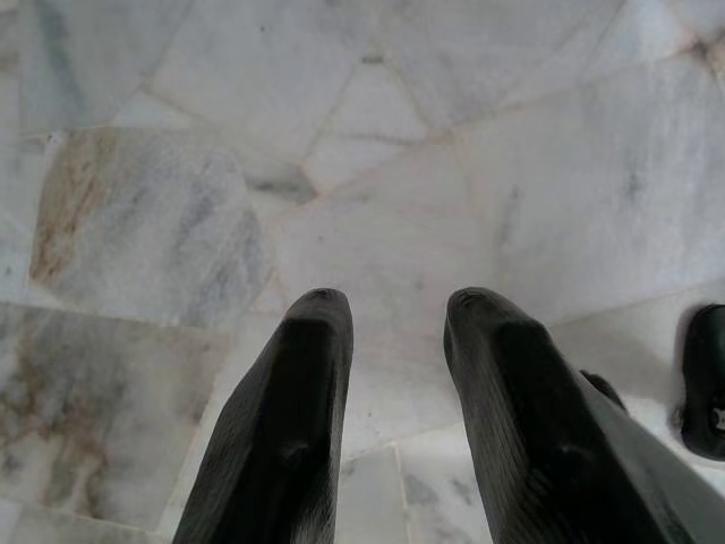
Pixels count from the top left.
Find the distance between pixel x=520, y=169 and the camera. A rough figure will do. -> The depth is 685 mm.
Estimate depth: pixel x=702, y=213. A rough figure will do. -> About 642 mm.
Pixel x=390, y=179 — depth? A rough figure will do. -> About 717 mm.
